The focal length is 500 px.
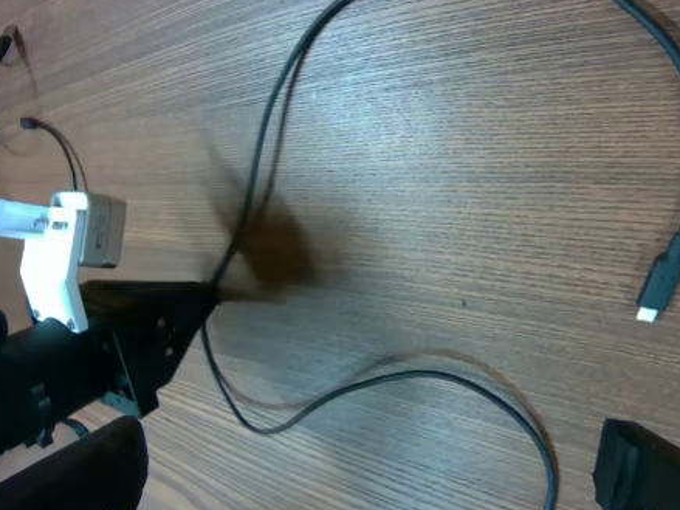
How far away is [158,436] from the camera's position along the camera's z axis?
0.490 metres

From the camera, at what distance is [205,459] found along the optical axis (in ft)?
1.477

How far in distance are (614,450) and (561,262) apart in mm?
153

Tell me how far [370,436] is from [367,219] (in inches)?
5.64

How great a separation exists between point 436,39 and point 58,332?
0.251 meters

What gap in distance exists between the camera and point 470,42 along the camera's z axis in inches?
9.14

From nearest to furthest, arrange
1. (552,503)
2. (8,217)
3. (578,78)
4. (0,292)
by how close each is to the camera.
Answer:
(578,78), (552,503), (8,217), (0,292)

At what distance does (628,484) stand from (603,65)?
178mm

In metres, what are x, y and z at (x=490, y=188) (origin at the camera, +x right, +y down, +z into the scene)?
(0.074, -0.033, 0.242)

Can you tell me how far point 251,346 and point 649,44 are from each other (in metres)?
0.304

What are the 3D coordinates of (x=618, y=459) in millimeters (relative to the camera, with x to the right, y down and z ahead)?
(51, 37, 86)

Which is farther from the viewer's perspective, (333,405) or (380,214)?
(333,405)

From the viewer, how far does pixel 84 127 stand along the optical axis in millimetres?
444

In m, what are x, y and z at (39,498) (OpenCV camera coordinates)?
(-0.039, 0.032, 0.069)

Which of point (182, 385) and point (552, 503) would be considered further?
point (182, 385)

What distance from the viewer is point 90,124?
0.436m

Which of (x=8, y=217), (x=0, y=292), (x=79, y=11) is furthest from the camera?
(x=0, y=292)

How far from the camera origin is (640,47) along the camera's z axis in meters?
0.191

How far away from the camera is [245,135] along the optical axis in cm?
33.3

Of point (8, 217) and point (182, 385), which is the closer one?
point (8, 217)

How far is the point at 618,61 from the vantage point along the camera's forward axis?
0.646 ft

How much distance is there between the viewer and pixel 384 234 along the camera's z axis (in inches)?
11.19

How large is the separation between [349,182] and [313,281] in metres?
0.071
